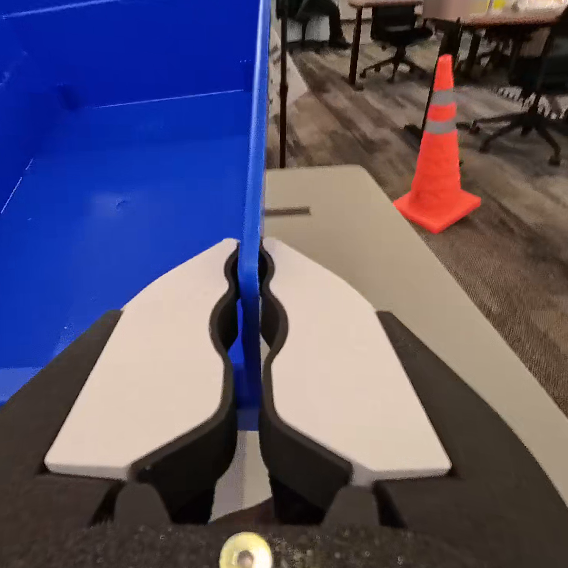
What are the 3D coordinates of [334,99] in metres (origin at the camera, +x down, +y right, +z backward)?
(-1.728, 0.446, -3.874)

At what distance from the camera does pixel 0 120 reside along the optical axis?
0.898ft

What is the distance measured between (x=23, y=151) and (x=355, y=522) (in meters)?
0.339

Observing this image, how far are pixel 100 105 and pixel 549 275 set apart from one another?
6.026 ft

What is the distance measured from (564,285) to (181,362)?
76.19 inches

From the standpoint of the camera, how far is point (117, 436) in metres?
0.066

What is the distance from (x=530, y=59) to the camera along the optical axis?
2.497m

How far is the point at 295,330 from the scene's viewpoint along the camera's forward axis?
9.0 cm

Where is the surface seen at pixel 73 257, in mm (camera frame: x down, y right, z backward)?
(-16, -127, -238)

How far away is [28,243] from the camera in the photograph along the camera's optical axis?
248 millimetres

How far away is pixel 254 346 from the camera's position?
0.124 m

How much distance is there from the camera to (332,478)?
0.224 ft

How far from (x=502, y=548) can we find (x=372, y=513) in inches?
0.66

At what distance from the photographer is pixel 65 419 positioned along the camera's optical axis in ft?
0.222

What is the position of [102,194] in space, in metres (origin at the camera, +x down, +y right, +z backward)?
(-0.061, -0.124, -0.270)

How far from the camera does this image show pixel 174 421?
0.069 meters
